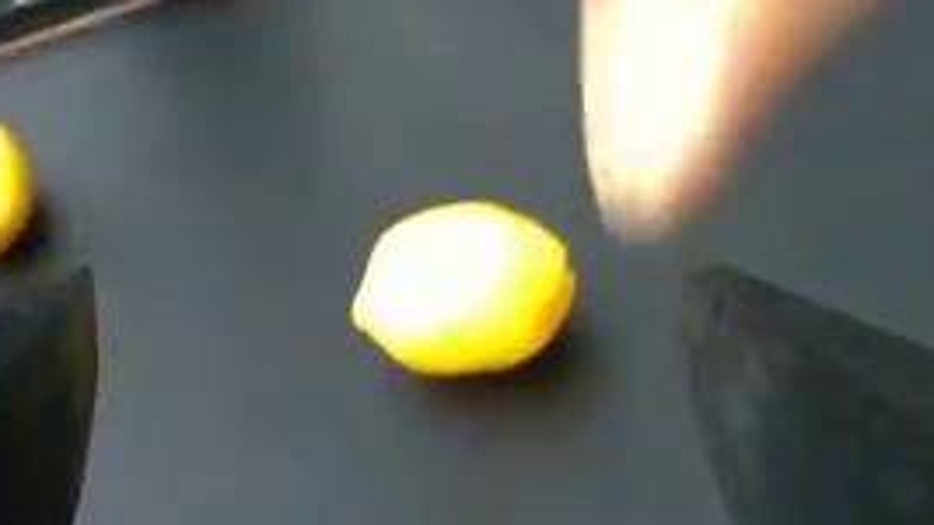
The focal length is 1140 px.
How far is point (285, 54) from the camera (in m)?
0.534
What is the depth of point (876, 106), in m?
0.403
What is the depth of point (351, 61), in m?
0.515
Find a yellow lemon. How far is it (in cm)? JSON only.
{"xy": [467, 288], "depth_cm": 35.3}
